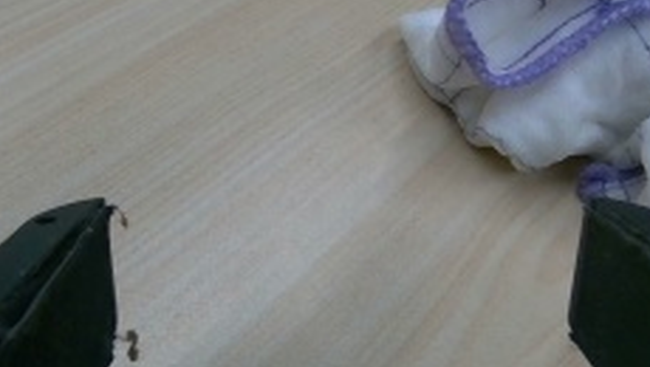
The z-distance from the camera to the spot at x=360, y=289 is 14.8 cm.
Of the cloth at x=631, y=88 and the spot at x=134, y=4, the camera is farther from the spot at x=134, y=4.
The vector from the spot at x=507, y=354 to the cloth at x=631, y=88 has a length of 7.5 cm.
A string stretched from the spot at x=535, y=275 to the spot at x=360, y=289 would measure 4.7 cm.
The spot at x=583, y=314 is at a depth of 9.5 cm.
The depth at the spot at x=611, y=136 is 16.9 cm.
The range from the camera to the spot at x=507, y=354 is 14.6 cm.
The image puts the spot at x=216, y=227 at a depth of 14.9 cm.
